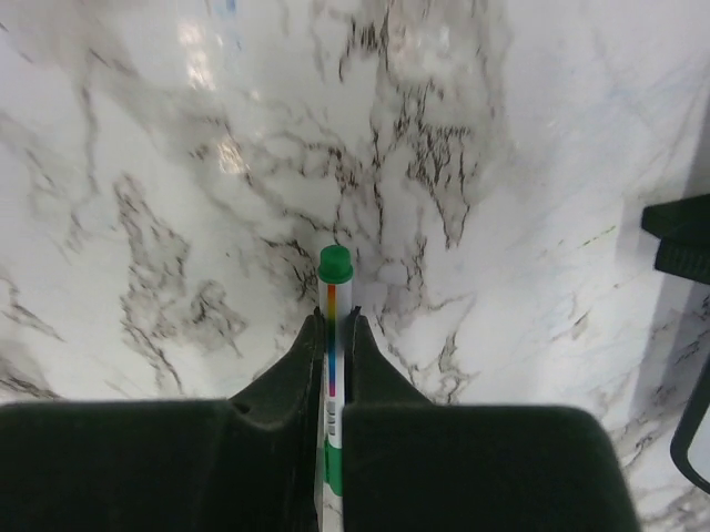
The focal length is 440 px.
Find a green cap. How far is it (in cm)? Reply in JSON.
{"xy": [336, 266], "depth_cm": 12.4}
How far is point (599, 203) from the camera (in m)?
0.135
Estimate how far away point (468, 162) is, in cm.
12.5
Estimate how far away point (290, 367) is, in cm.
9.7
